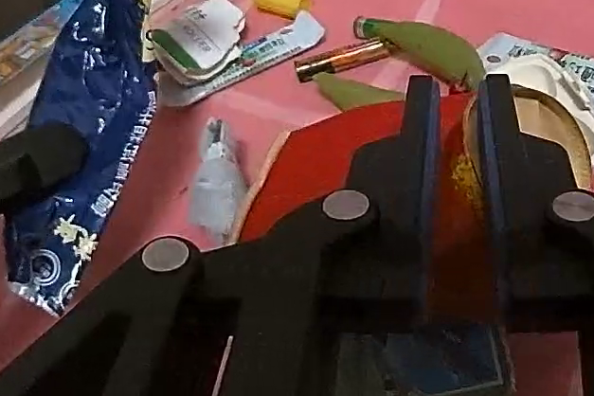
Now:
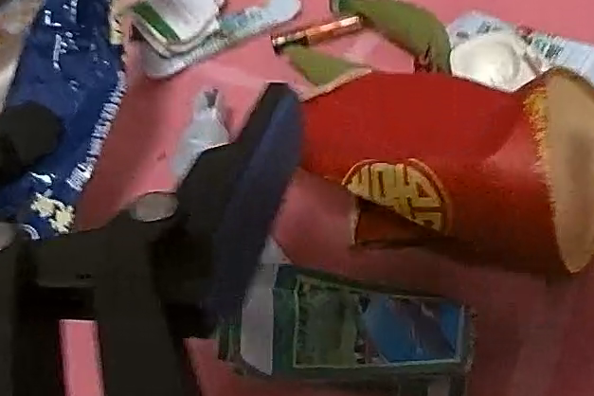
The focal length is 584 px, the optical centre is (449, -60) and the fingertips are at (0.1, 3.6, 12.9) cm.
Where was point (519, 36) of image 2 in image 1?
[553, 59]
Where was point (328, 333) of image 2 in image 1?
[352, 374]
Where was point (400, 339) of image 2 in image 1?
[431, 369]
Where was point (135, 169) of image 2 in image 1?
[155, 201]
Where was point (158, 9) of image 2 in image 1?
[176, 36]
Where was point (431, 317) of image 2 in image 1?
[458, 342]
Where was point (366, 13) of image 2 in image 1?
[392, 38]
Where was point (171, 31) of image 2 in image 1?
[190, 59]
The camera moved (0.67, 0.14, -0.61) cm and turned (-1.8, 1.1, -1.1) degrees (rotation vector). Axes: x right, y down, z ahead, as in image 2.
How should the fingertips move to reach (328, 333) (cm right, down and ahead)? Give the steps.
Match in image 1: (352, 374)
Lens distortion: too large to triangulate
Depth ≈ 11.5 cm
Right of the camera ≈ -2.9 cm
Down from the camera ≈ 9.4 cm
Offset = (right, down, depth) - fingertips = (-2.9, 9.4, 11.5) - (0.1, 3.6, 12.9) = (-3.0, 5.8, -1.4) cm
Would closing now pinch that exact spot? no
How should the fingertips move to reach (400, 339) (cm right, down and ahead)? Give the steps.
Match in image 1: (431, 369)
Lens distortion: too large to triangulate
Depth ≈ 11.2 cm
Right of the camera ≈ -1.1 cm
Down from the camera ≈ 9.2 cm
Offset = (right, down, depth) - fingertips = (-1.1, 9.2, 11.2) - (0.1, 3.6, 12.9) = (-1.2, 5.6, -1.7) cm
Would closing now pinch that exact spot? no
